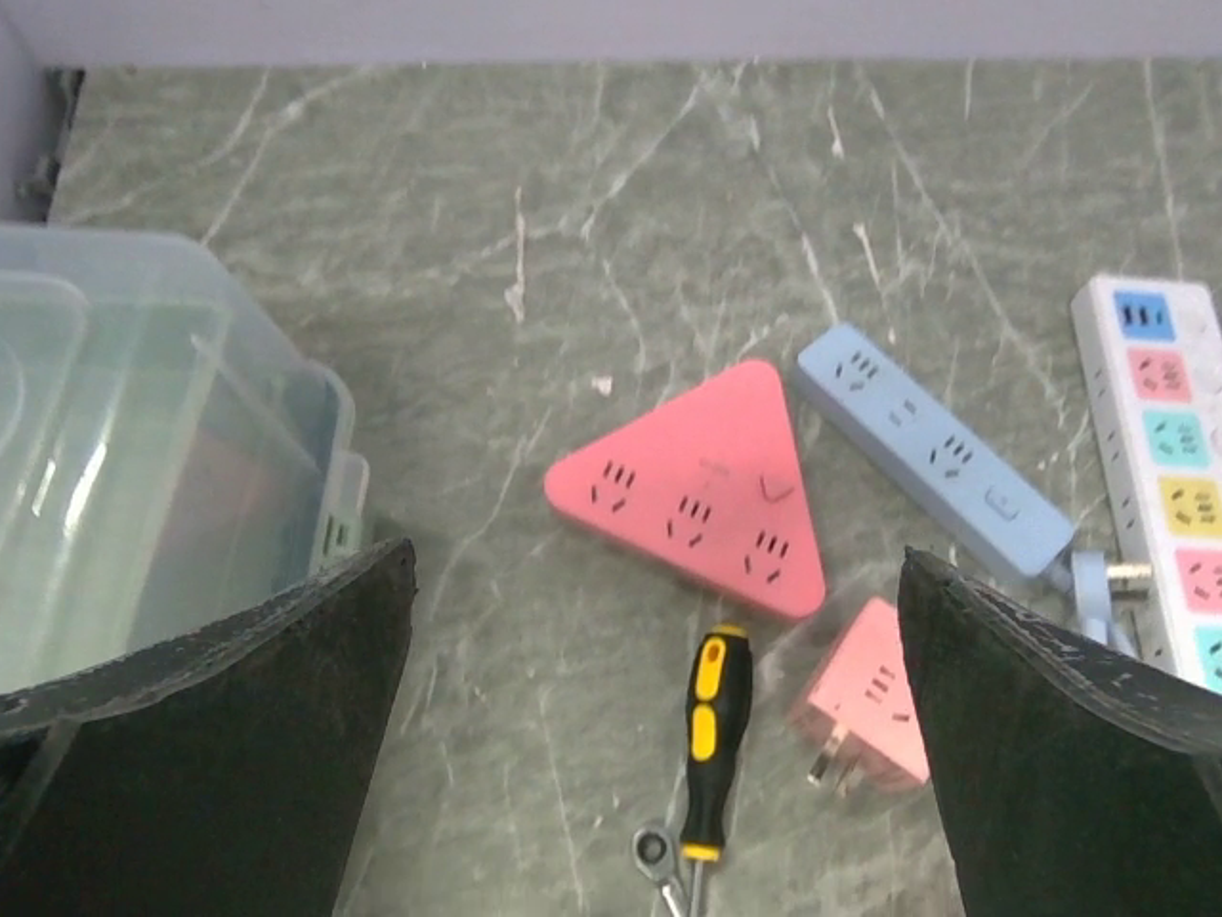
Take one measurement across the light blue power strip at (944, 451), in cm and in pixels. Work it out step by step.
True size ~ 5.1 cm
Edges: (907, 492), (967, 426)
Size in pixels = sqrt((967 - 907)**2 + (492 - 426)**2) = 89 px
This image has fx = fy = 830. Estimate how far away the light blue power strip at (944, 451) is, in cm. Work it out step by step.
Depth = focal length * true size / size in pixels = 830 * 5.1 / 89 = 47.6 cm
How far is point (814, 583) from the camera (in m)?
0.402
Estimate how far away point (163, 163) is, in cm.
51.6
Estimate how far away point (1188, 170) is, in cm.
60.0
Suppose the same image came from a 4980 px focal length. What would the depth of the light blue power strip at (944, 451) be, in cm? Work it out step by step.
Depth = focal length * true size / size in pixels = 4980 * 5.1 / 89 = 285.4 cm
